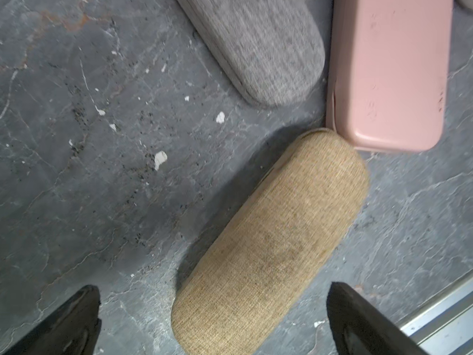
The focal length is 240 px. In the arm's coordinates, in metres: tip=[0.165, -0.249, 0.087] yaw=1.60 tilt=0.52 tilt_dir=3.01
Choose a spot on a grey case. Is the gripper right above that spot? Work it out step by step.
Grey case: pixel (259, 32)
Spot straight below the gripper: (207, 258)
Offset right in the picture ≈ 0.031 m
Offset up in the picture ≈ 0.127 m
Picture right, in the arm's axes = (cos(yaw), sin(yaw)) = (cos(1.60), sin(1.60)) = (-0.029, 1.000)
Picture up, in the arm's axes = (-sin(yaw), cos(yaw)) = (-1.000, -0.029)
Move = offset right · picture right + offset up · picture up = 0.031 · (-0.029, 1.000) + 0.127 · (-1.000, -0.029) = (-0.128, 0.027) m
Goal = tip + move = (0.165, -0.249) + (-0.128, 0.027) = (0.037, -0.222) m
Length of the move = √((-0.128)² + 0.027²) = 0.131 m
Lined up (within 0.02 m)? 0.131 ≥ 0.02, so no
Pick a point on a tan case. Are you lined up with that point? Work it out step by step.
Tan case: pixel (270, 250)
Spot straight below the gripper: (207, 258)
Offset right in the picture ≈ 0.037 m
Offset up in the picture ≈ 0.005 m
Picture right, in the arm's axes = (cos(yaw), sin(yaw)) = (cos(1.60), sin(1.60)) = (-0.029, 1.000)
Picture up, in the arm's axes = (-sin(yaw), cos(yaw)) = (-1.000, -0.029)
Move = offset right · picture right + offset up · picture up = 0.037 · (-0.029, 1.000) + 0.005 · (-1.000, -0.029) = (-0.006, 0.037) m
Goal = tip + move = (0.165, -0.249) + (-0.006, 0.037) = (0.159, -0.212) m
Length of the move = √((-0.006)² + 0.037²) = 0.037 m
Lined up (within 0.02 m)? 0.037 ≥ 0.02, so no
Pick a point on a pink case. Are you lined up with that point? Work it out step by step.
Pink case: pixel (389, 59)
Spot straight below the gripper: (207, 258)
Offset right in the picture ≈ 0.117 m
Offset up in the picture ≈ 0.118 m
Picture right, in the arm's axes = (cos(yaw), sin(yaw)) = (cos(1.60), sin(1.60)) = (-0.029, 1.000)
Picture up, in the arm's axes = (-sin(yaw), cos(yaw)) = (-1.000, -0.029)
Move = offset right · picture right + offset up · picture up = 0.117 · (-0.029, 1.000) + 0.118 · (-1.000, -0.029) = (-0.121, 0.114) m
Goal = tip + move = (0.165, -0.249) + (-0.121, 0.114) = (0.044, -0.135) m
Length of the move = √((-0.121)² + 0.114²) = 0.166 m
Lined up (within 0.02 m)? 0.166 ≥ 0.02, so no
